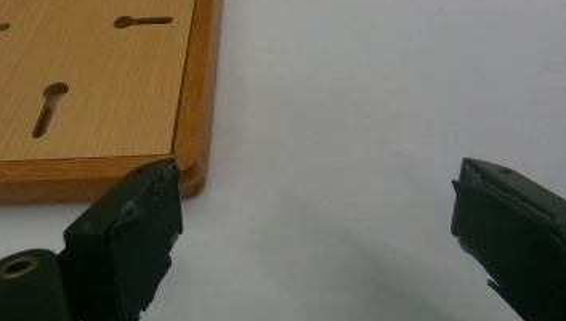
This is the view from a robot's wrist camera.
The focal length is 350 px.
Looking through the camera, point x=106, y=252 is about 6 cm away.
The depth of the board at x=84, y=85 is 14 cm.
Between point x=509, y=186 and point x=416, y=61, the object deeper in the scene is point x=416, y=61.
Point x=246, y=32 appears at a camera distance of 19 cm.
Checking point x=398, y=117 against point x=384, y=244, the one with less depth is point x=384, y=244.
Point x=198, y=40 has a depth from the camera of 15 cm.
